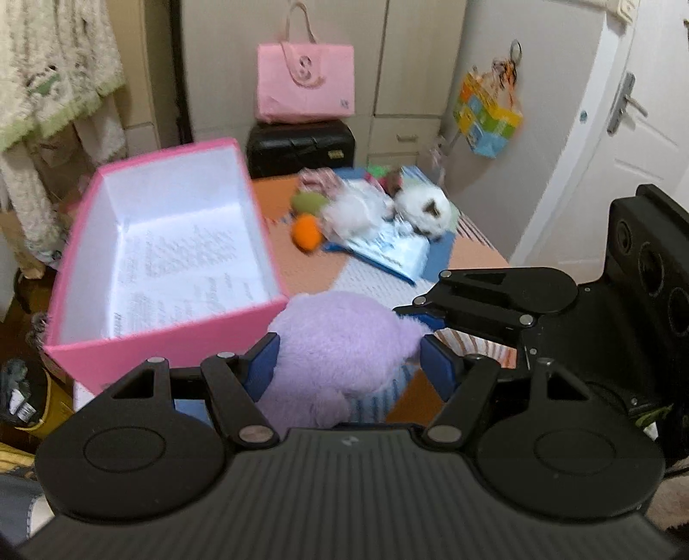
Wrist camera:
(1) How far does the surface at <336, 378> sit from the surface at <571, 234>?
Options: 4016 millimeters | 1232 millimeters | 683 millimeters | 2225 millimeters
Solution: 1232 millimeters
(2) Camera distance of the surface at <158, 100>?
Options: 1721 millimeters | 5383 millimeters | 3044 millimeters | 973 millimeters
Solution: 973 millimeters
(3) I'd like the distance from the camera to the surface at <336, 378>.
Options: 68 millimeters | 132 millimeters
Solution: 132 millimeters
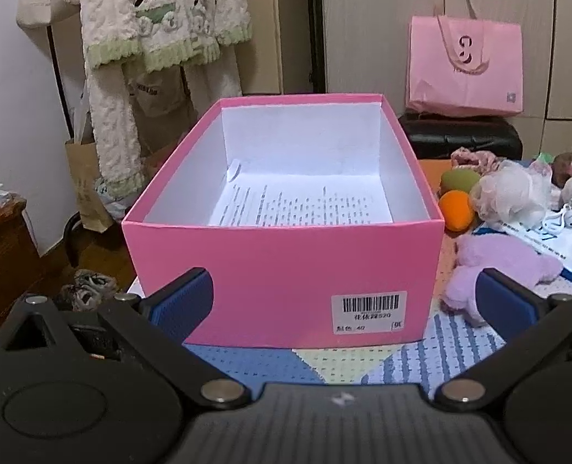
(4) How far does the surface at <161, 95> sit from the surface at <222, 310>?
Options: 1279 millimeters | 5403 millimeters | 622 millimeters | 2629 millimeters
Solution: 1279 millimeters
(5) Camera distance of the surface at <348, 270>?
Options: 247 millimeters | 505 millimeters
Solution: 247 millimeters
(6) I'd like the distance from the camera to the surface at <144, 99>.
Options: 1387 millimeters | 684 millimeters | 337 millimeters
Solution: 1387 millimeters
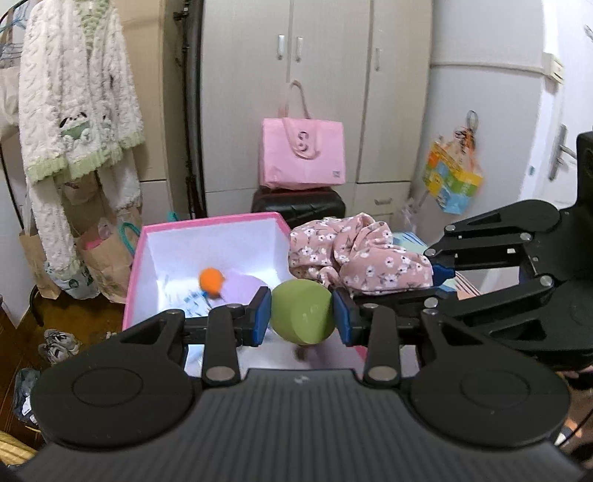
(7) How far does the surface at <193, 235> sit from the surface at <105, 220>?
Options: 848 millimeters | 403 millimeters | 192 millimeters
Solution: 848 millimeters
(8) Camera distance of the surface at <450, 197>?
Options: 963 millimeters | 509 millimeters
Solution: 963 millimeters
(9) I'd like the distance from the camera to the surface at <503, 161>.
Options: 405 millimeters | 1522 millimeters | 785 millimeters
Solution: 785 millimeters
